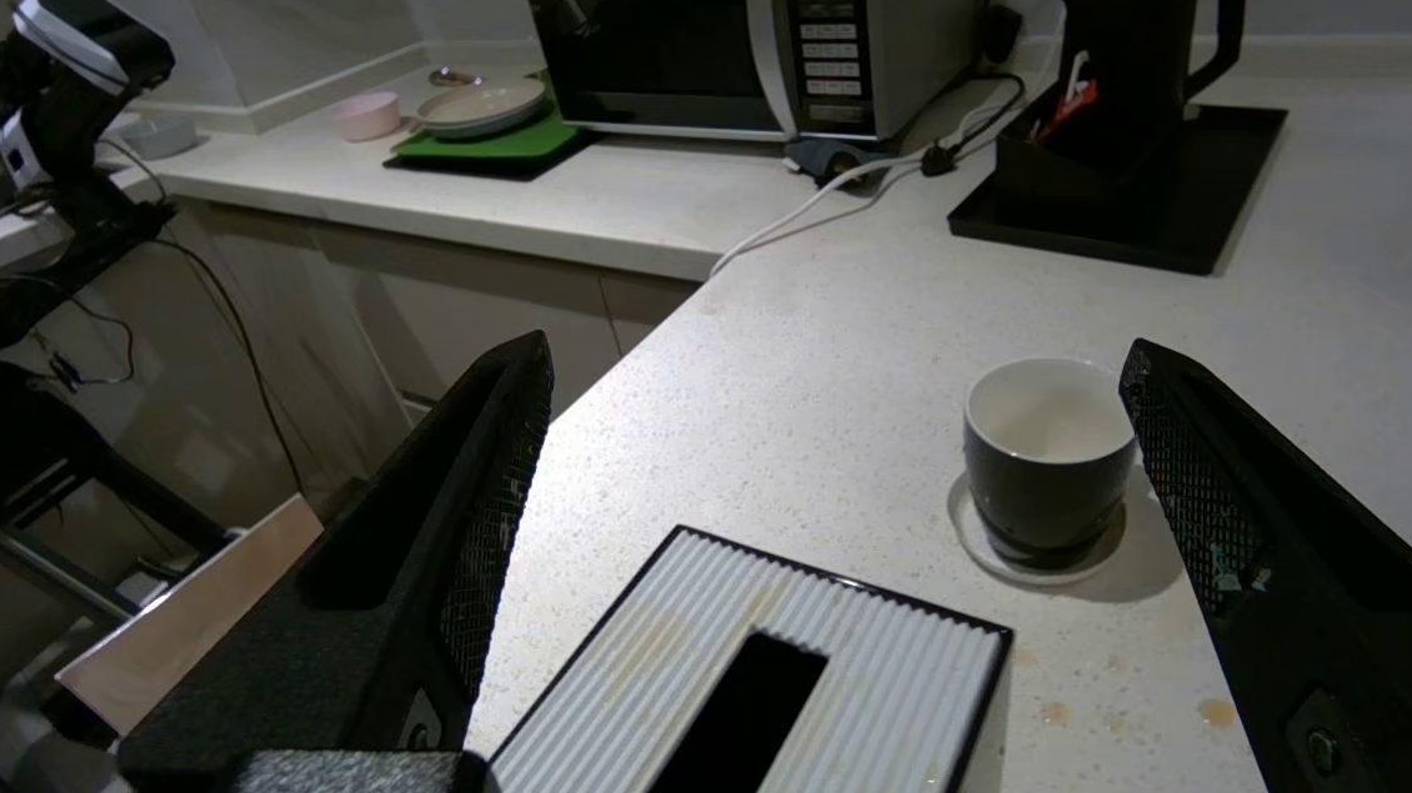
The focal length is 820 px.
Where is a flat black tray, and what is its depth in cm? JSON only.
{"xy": [1208, 192], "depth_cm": 77.9}
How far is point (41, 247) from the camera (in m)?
1.146
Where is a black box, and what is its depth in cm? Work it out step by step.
Location: (784, 704)
Edge pixels: (698, 714), (772, 763)
Size in pixels = sqrt((772 - 698)^2 + (763 - 714)^2) = 89 px
Real size ≈ 2.7 cm
Distance from the camera = focal length * real size / size in pixels = 820 * 2.7 / 89 = 24.9 cm
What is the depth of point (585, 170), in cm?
107.3
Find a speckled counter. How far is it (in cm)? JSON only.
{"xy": [845, 356], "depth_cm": 66.1}
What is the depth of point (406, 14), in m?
1.653
